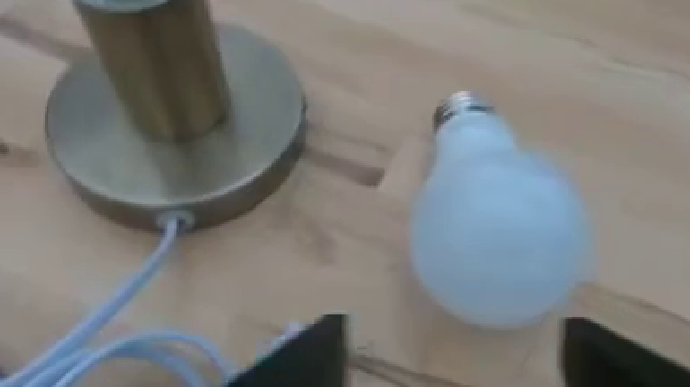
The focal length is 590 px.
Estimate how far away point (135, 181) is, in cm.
21.2
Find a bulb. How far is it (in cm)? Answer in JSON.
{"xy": [500, 221], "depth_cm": 17.2}
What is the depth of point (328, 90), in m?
0.26
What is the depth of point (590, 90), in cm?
27.7
